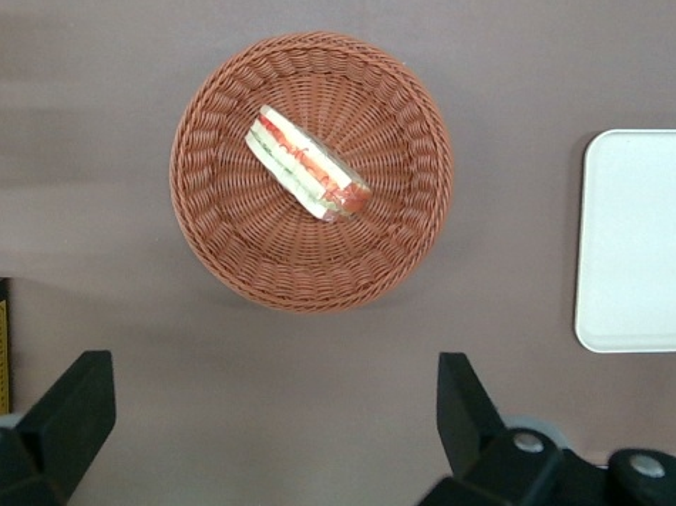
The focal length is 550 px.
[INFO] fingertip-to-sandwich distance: 37 cm
